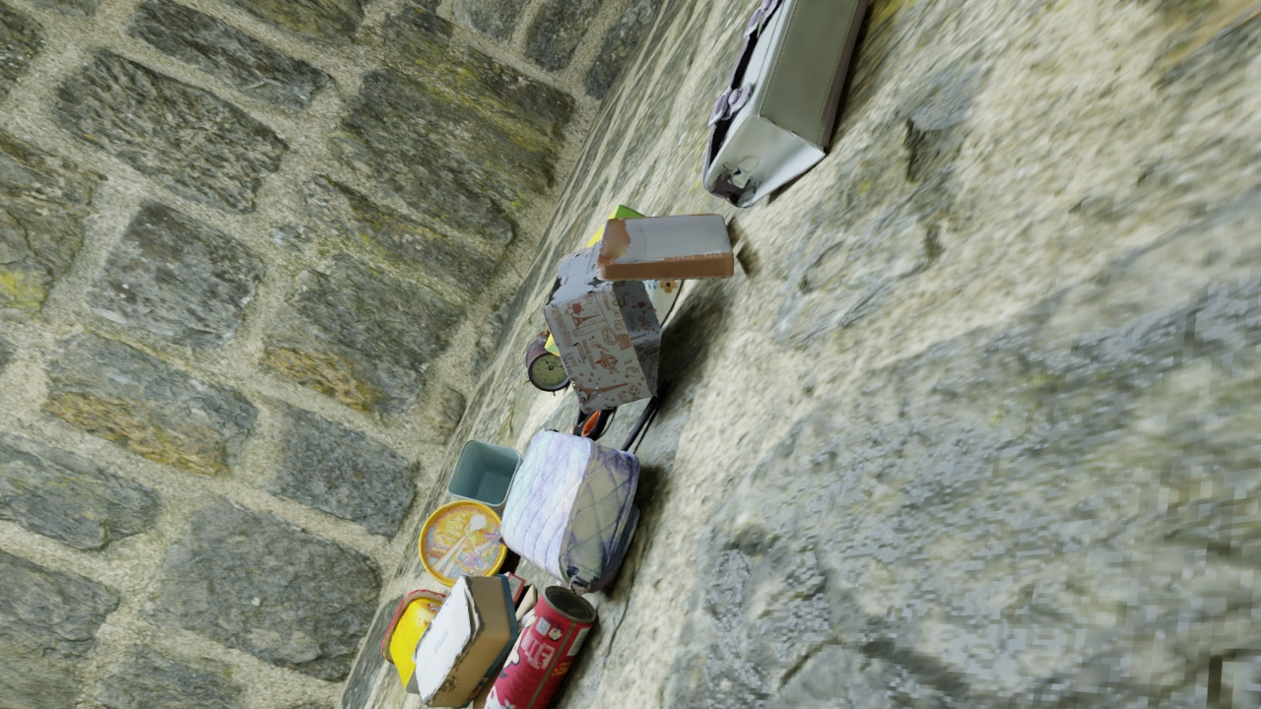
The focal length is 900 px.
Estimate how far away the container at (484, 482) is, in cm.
134.1
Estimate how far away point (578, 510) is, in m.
0.84
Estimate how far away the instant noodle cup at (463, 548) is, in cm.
126.9
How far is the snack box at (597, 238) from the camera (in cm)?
137.9
